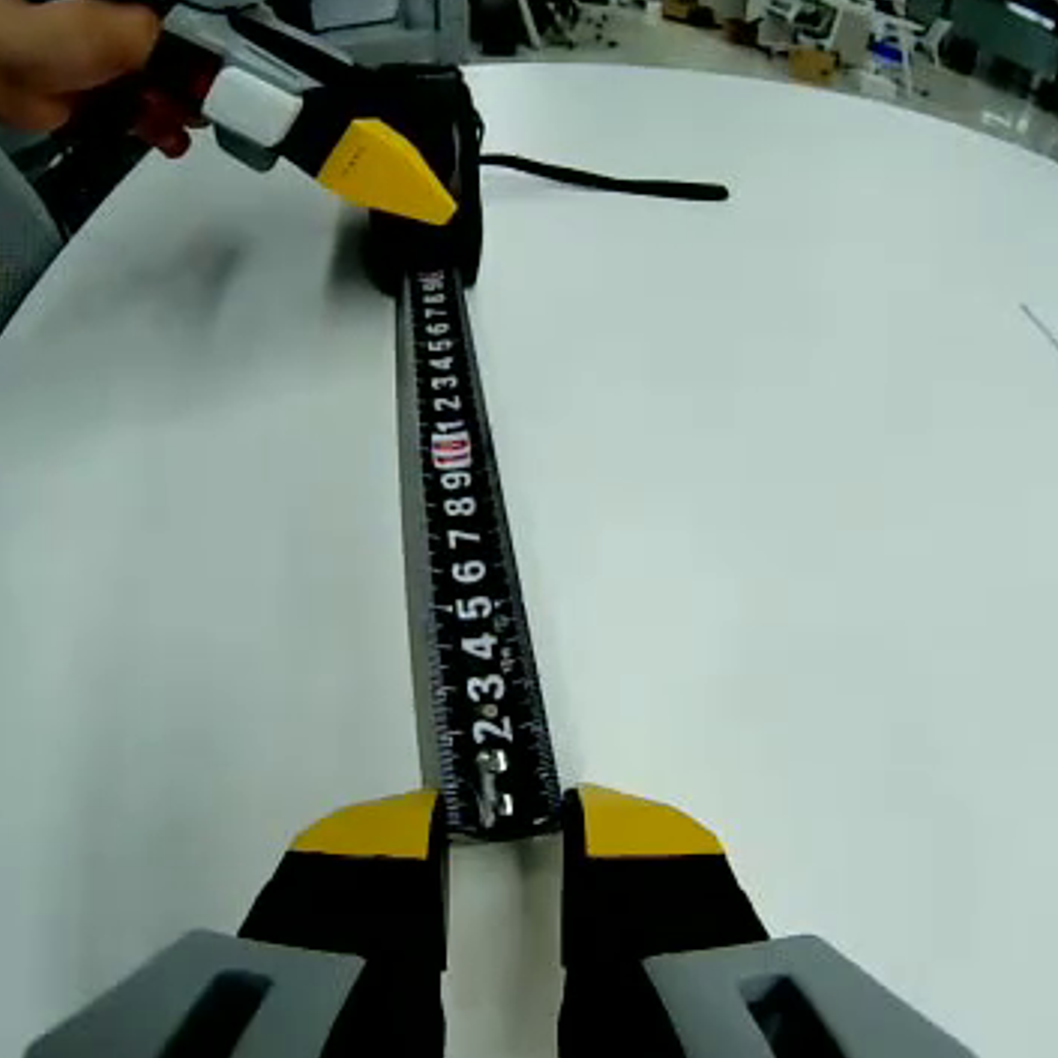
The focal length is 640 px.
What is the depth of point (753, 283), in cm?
26.1
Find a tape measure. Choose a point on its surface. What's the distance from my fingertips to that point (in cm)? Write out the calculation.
Where the fingertips would meet: pixel (529, 769), depth ≈ 12.5 cm
Tape measure: pixel (496, 777), depth ≈ 11.2 cm
Ahead = object depth - fingertip depth = 11.2 - 12.5 = -1.3 cm
Right of the fingertips ≈ -0.7 cm
Down from the fingertips ≈ -0.5 cm
Distance = sqrt(ahead^2 + right^2 + down^2) = sqrt((-1.3)^2 + (-0.7)^2 + (-0.5)^2) = 1.6 cm
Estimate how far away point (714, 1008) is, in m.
0.044
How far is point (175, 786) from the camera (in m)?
0.124
